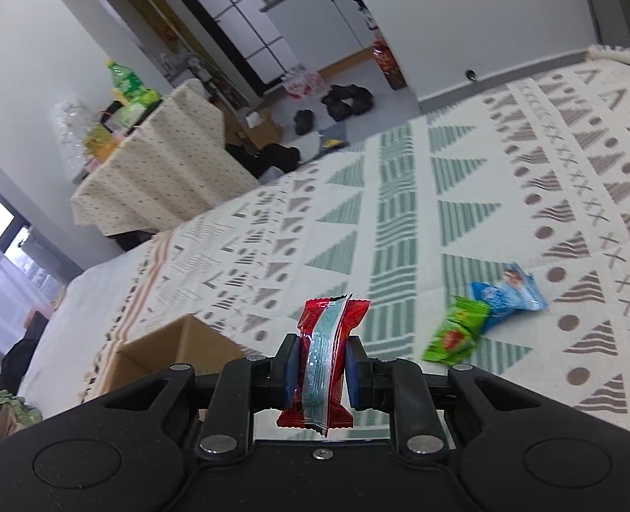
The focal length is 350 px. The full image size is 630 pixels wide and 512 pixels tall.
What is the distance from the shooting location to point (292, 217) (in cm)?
55.9

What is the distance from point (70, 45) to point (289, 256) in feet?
5.954

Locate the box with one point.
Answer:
[176, 348]

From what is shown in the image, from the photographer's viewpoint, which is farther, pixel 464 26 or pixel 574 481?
pixel 464 26

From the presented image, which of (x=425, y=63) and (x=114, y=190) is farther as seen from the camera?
(x=425, y=63)

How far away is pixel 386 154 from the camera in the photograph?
1.671ft

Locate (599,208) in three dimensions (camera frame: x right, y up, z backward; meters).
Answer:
(0.265, 0.045, -0.247)

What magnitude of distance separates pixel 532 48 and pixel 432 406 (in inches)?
62.63

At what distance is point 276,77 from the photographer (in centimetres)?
304.7

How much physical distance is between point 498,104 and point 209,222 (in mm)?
593

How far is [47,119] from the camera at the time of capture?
1.393 meters

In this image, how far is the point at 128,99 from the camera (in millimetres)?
935

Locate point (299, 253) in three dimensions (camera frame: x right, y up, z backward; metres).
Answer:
(-0.021, 0.004, -0.481)

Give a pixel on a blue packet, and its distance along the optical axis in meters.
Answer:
(508, 294), 0.243 meters

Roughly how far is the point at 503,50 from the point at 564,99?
108.9 cm

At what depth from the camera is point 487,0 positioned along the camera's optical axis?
0.969m

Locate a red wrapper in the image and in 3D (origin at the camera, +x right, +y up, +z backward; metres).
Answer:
[329, 352], at (0.005, -0.035, -0.123)

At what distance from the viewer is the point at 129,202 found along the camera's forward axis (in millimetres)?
872

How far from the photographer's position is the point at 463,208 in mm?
357

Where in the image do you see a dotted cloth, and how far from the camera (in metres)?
(162,165), 0.897 metres

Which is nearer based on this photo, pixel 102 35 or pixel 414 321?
pixel 414 321
